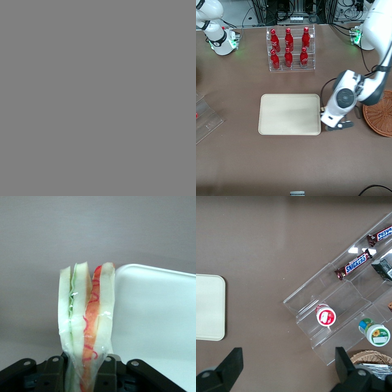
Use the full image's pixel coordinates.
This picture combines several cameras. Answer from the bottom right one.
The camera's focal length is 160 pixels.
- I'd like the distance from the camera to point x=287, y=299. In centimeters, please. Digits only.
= 61.0
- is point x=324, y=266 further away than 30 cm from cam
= Yes
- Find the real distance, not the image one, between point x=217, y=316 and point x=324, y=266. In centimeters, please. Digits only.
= 45.6
